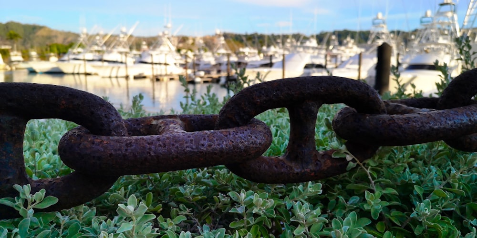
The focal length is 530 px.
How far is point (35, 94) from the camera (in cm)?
84.8
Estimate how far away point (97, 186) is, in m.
0.86
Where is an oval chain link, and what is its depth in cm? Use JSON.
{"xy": [300, 123], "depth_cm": 87.0}
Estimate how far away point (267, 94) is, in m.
0.86
